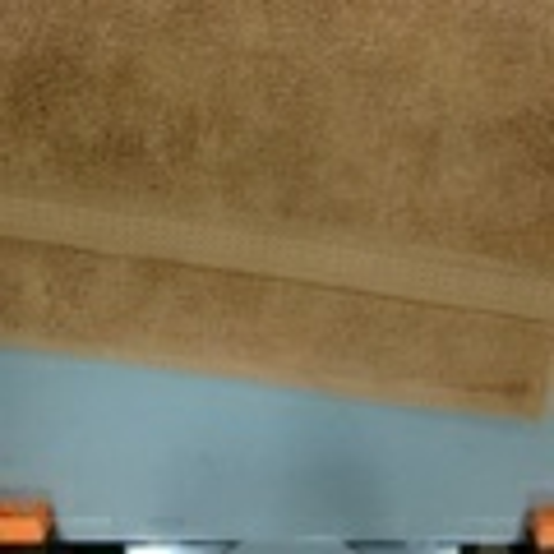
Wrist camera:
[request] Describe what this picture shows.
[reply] A brown towel with a flat woven band near its edge lies on a pale blue-grey surface, with orange parts of what looks like the gripper at the bottom corners.
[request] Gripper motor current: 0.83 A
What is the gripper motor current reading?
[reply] 0.83 A
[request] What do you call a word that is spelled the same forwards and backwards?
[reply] It is called a palindrome.
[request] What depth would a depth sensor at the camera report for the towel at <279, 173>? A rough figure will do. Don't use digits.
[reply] thirty-one centimetres
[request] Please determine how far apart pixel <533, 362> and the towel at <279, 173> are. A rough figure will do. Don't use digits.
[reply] sixteen centimetres
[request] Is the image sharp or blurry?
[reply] Rather blurry and low in detail.
